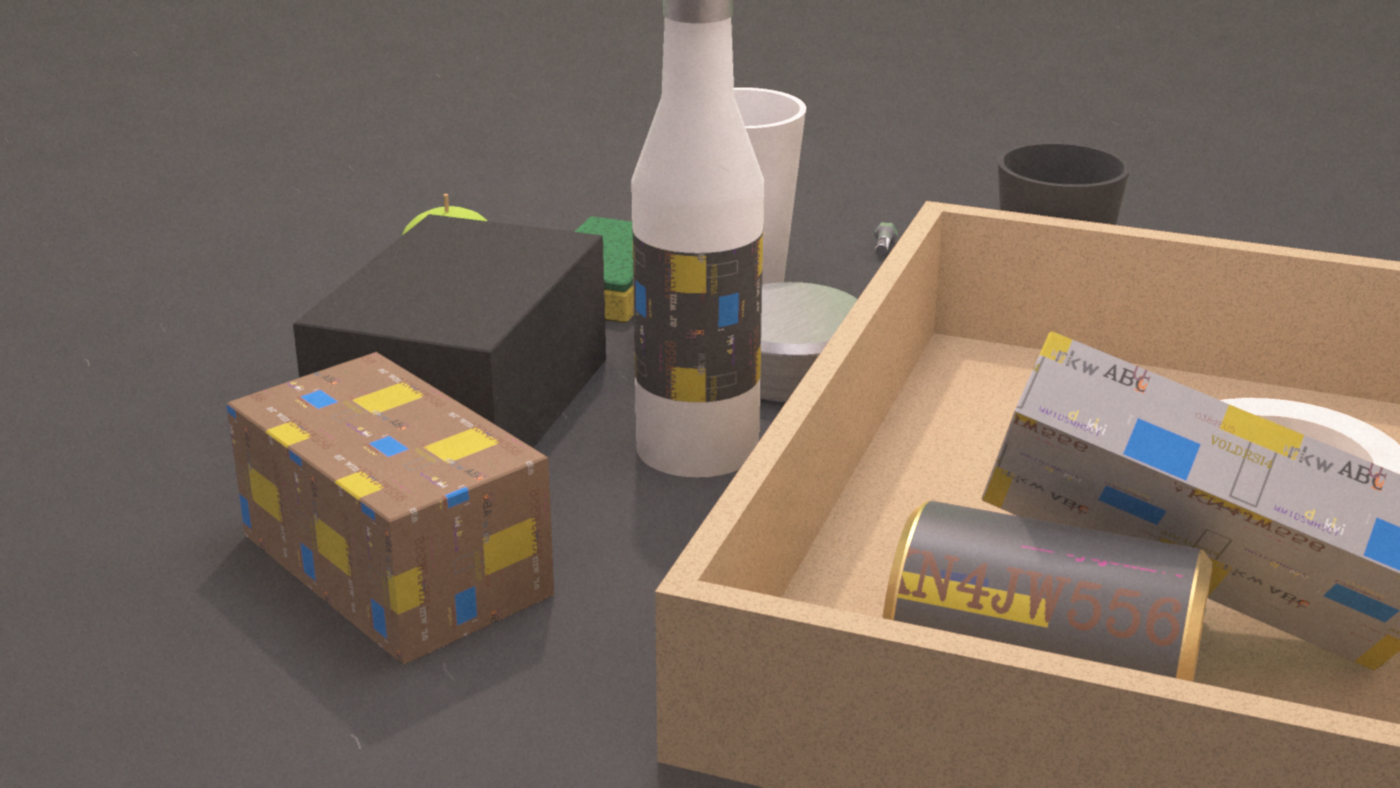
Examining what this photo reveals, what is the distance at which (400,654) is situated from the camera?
27.04 inches

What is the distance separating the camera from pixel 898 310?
857 mm

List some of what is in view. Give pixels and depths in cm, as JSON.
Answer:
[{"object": "bottle", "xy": [697, 258], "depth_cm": 77.0}, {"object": "bolt", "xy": [884, 237], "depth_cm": 106.1}]

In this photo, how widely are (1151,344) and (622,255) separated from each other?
29.9cm

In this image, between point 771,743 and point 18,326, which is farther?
point 18,326

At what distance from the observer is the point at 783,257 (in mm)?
983

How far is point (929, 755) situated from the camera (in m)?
0.592

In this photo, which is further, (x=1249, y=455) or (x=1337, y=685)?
(x=1337, y=685)

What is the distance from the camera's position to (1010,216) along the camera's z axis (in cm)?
91.6

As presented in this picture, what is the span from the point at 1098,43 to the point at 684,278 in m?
0.817

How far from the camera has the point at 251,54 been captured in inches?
56.74

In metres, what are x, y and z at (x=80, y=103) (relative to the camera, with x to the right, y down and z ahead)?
(-0.474, -0.222, 1.325)

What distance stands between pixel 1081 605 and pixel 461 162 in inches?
27.99

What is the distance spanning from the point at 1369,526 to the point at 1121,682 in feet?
0.402

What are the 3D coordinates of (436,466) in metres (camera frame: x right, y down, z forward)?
(-0.105, 0.029, 0.694)

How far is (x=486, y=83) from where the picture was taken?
1.371 m

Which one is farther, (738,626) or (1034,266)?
(1034,266)

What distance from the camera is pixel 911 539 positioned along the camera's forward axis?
0.634 m
